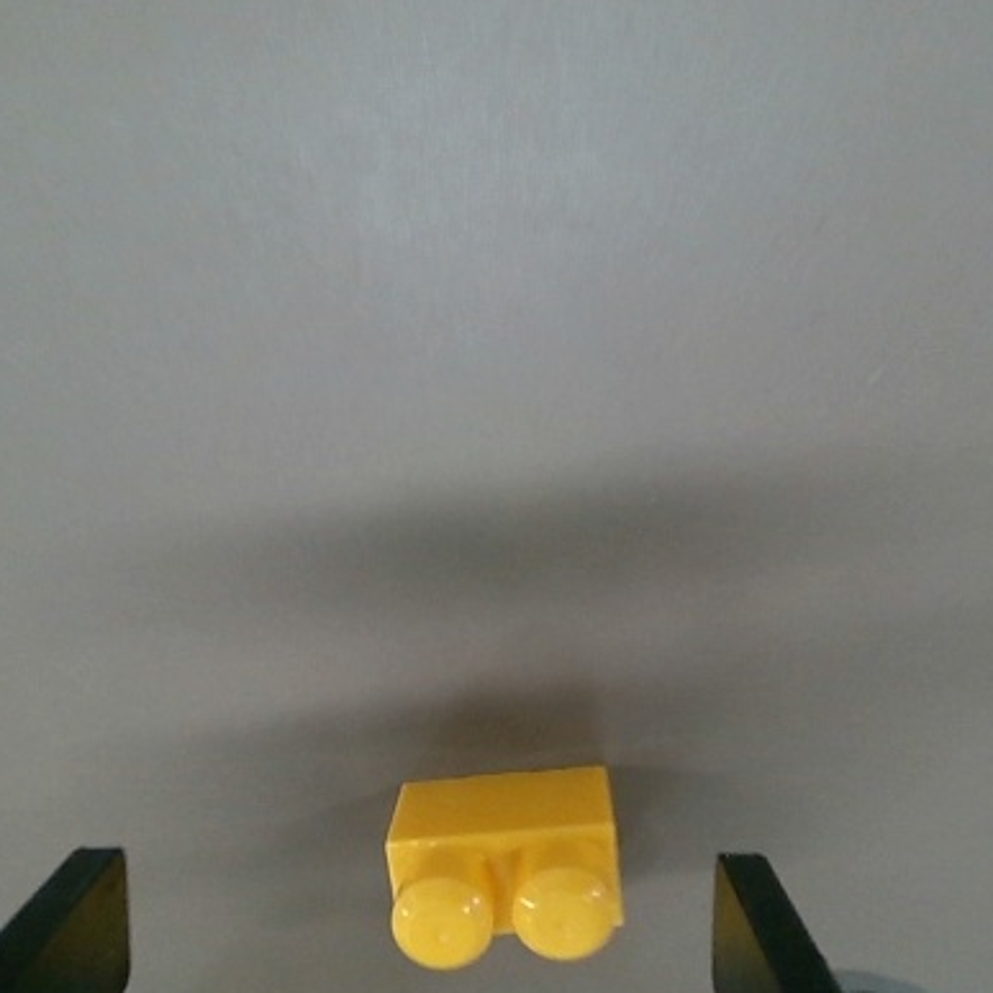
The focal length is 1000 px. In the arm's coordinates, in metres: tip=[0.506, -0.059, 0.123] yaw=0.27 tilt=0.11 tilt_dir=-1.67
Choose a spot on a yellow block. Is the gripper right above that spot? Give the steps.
Yellow block: at (493, 853)
Where the gripper would land: (470, 624)
Gap right in the picture ≈ 0.007 m
Gap up in the picture ≈ -0.057 m
Picture right, in the arm's axes = (cos(yaw), sin(yaw)) = (cos(0.27), sin(0.27)) = (0.964, 0.267)
Picture up, in the arm's axes = (-sin(yaw), cos(yaw)) = (-0.267, 0.964)
Move = gap right * picture right + gap up * picture up = 0.007 * (0.964, 0.267) + (-0.057) * (-0.267, 0.964) = (0.022, -0.053) m
Goal = tip + move = (0.506, -0.059) + (0.022, -0.053) = (0.528, -0.112) m
Distance to move = sqrt(0.022^2 + (-0.053)^2) = 0.057 m
Lined up (within 0.02 m)? 0.057 >= 0.02, so no
